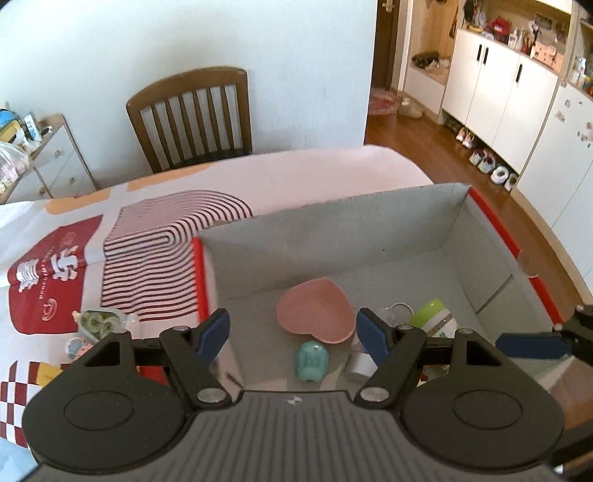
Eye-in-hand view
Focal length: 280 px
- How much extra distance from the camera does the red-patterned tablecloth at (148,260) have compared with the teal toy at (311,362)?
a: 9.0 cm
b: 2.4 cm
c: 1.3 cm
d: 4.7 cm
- a
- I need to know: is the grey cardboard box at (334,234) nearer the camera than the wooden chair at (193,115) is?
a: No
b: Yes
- b
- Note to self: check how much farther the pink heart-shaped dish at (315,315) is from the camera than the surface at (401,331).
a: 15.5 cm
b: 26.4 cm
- a
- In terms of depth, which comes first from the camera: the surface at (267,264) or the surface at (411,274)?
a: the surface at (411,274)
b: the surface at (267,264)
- b
